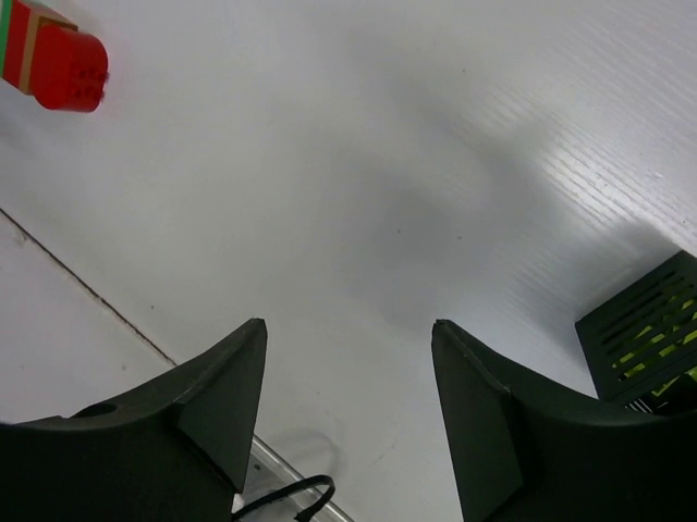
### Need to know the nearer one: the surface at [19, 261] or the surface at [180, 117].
the surface at [180, 117]

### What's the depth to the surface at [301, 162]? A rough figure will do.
31 centimeters

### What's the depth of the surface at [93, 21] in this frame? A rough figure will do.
34 centimeters

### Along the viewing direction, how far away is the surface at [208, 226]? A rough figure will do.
35 centimeters

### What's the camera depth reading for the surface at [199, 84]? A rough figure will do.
32 centimeters

